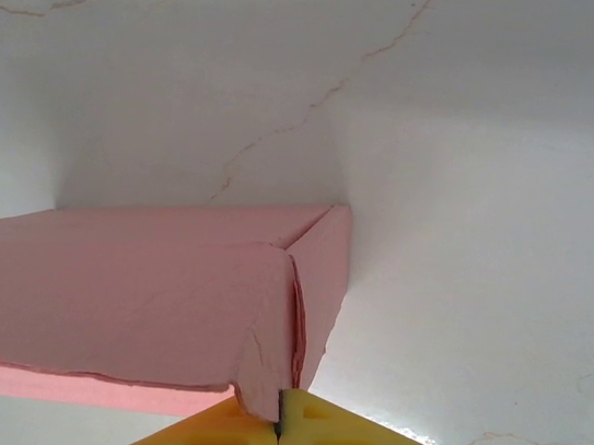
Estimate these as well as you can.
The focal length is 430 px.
Q: how much to move the arm left or right and up or down so it lines up with the box located at (113,291)
Use inches. Format: JSON Positive means right and down.
A: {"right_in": -1.5, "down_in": -0.9}
Q: What is the depth gap between the gripper fingertips and the box located at (113,291), along the approach direction only? Use inches. Format: JSON
A: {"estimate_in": 0.5}
